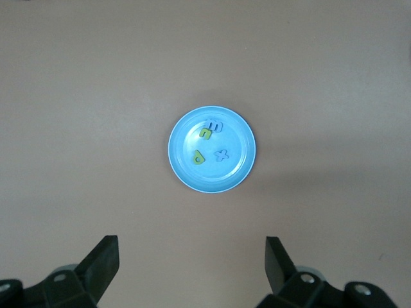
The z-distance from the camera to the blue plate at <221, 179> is 58.9 centimetres.
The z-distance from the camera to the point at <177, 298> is 63.9 centimetres.
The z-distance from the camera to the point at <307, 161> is 58.9 centimetres.
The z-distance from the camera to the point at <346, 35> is 55.6 centimetres.
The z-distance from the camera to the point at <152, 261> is 63.0 centimetres.
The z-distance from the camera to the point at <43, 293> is 9.7 centimetres.
